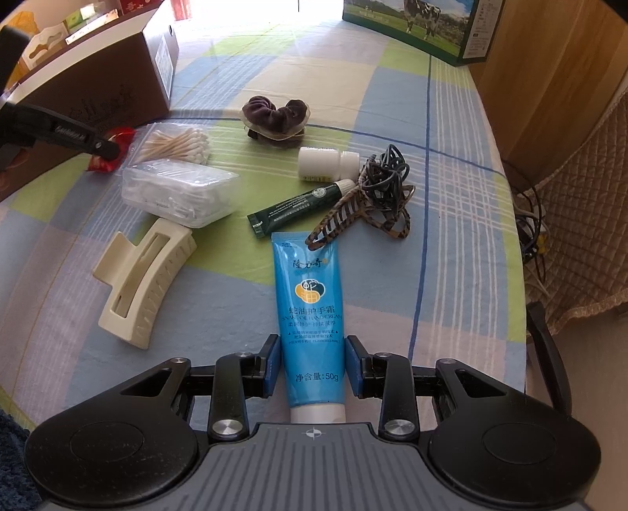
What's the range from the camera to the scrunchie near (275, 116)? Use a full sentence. In camera coordinates, the scrunchie near (275, 116) has a depth of 22.4 cm.
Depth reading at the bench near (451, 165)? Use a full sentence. The camera depth at the bench near (451, 165) is 24.7 cm.
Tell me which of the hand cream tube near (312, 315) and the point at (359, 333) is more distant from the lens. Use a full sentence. Looking at the hand cream tube near (312, 315) and the point at (359, 333), the one further back is the point at (359, 333).
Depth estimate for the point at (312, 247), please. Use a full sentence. From the viewpoint of this photo, the point at (312, 247) is 16.6 cm away.
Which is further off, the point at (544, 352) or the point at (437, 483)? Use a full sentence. From the camera's viewpoint, the farther of the point at (544, 352) and the point at (437, 483) is the point at (544, 352).
